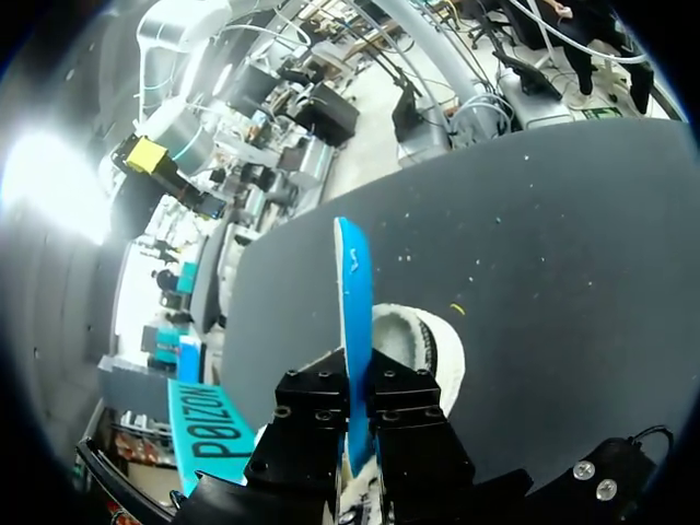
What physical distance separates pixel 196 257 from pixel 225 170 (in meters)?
1.445

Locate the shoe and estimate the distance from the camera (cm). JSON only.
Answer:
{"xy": [432, 348], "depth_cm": 12.0}

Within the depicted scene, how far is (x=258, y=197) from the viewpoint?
2.891m

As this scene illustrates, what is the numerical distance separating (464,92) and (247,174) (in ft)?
10.354

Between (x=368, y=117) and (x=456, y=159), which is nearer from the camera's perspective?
(x=456, y=159)

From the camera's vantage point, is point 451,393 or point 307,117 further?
point 307,117

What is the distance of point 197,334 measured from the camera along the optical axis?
1.153 m

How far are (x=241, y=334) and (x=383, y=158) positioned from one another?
4.757 ft

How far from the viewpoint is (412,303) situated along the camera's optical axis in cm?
18.5

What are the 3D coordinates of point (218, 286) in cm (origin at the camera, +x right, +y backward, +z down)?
(-71.7, -104.4, 8.7)

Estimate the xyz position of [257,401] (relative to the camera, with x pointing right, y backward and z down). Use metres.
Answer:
(-0.172, -0.327, 0.230)

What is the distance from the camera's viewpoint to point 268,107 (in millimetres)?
1669

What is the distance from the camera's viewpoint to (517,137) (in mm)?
144

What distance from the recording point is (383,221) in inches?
9.34

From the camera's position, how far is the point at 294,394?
0.072 metres

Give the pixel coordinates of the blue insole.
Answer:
(352, 317)

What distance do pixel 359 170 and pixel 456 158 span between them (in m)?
1.592

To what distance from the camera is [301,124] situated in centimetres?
177.5
